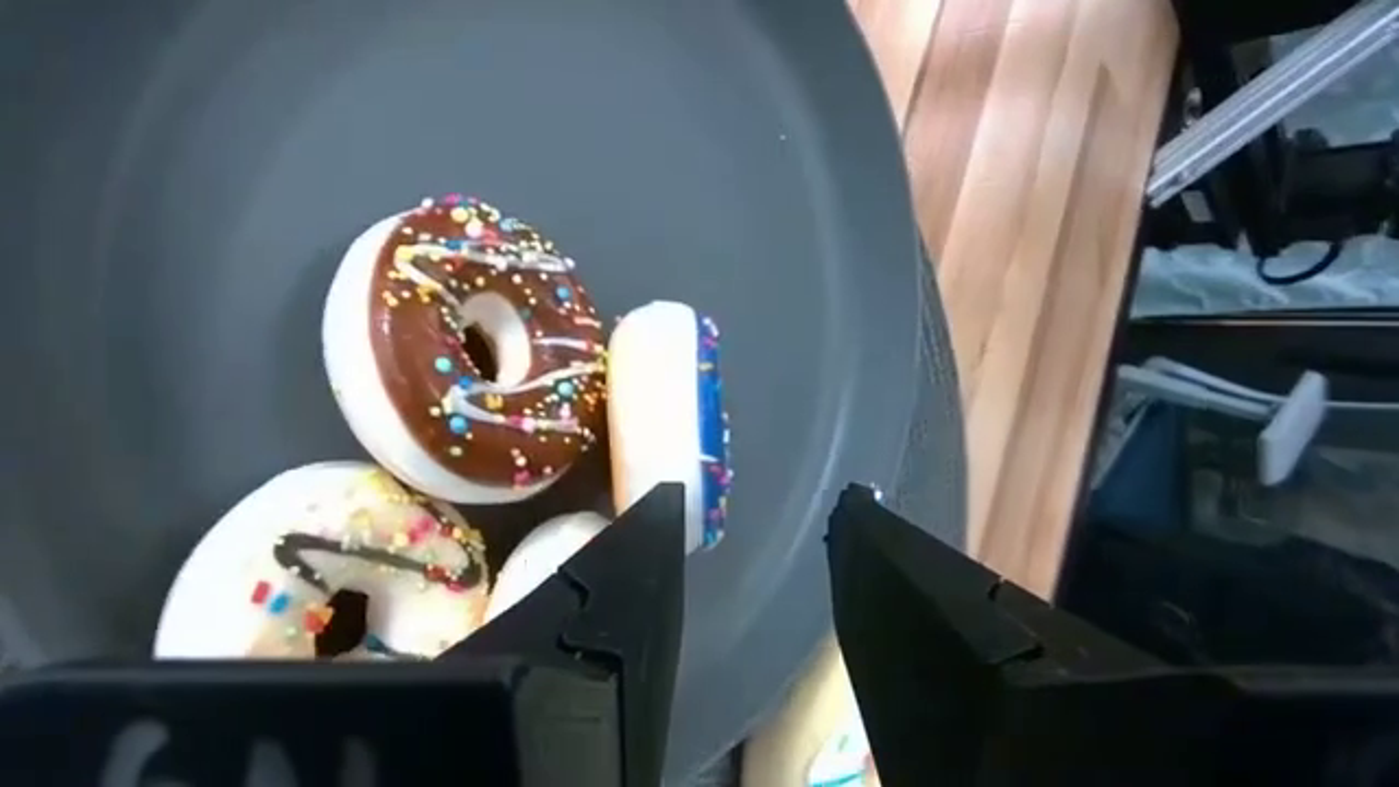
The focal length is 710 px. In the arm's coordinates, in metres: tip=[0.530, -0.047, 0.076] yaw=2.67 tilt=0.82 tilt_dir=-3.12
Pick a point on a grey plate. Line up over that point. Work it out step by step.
Grey plate: pixel (226, 127)
Spot straight below the gripper: (579, 492)
Gap right in the image ~ -0.063 m
Gap up in the image ~ 0.060 m
Image right, in the arm's axes = (cos(yaw), sin(yaw)) = (cos(2.67), sin(2.67)) = (-0.891, 0.454)
Image up, in the arm's axes = (-sin(yaw), cos(yaw)) = (-0.454, -0.891)
Move = gap right * image right + gap up * image up = -0.063 * (-0.891, 0.454) + 0.060 * (-0.454, -0.891) = (0.029, -0.082) m
Target = tip + move = (0.530, -0.047) + (0.029, -0.082) = (0.559, -0.129) m
Length of the move = sqrt(0.029**2 + (-0.082)**2) = 0.087 m
Lined up to begin with (within 0.02 m)? 0.087 >= 0.02, so no
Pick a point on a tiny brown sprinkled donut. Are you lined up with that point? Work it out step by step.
Tiny brown sprinkled donut: pixel (429, 263)
Spot straight below the gripper: (579, 492)
Gap right in the image ~ -0.041 m
Gap up in the image ~ 0.040 m
Image right, in the arm's axes = (cos(yaw), sin(yaw)) = (cos(2.67), sin(2.67)) = (-0.891, 0.454)
Image up, in the arm's axes = (-sin(yaw), cos(yaw)) = (-0.454, -0.891)
Move = gap right * image right + gap up * image up = -0.041 * (-0.891, 0.454) + 0.040 * (-0.454, -0.891) = (0.018, -0.054) m
Target = tip + move = (0.530, -0.047) + (0.018, -0.054) = (0.548, -0.101) m
Length of the move = sqrt(0.018**2 + (-0.054)**2) = 0.057 m
Lined up (within 0.02 m)? 0.057 >= 0.02, so no
